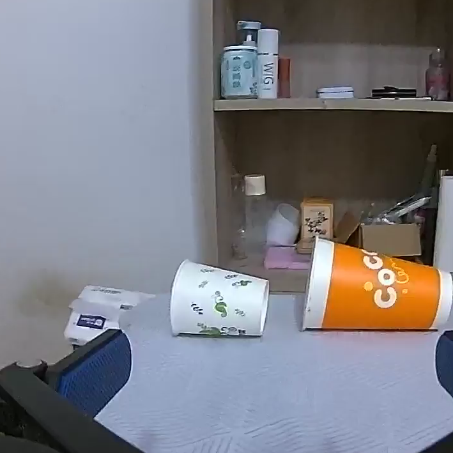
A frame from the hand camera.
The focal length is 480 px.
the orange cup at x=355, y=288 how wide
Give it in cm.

6.9 cm

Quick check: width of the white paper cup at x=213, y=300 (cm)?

6.0 cm

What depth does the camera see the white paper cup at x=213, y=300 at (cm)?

40.9 cm

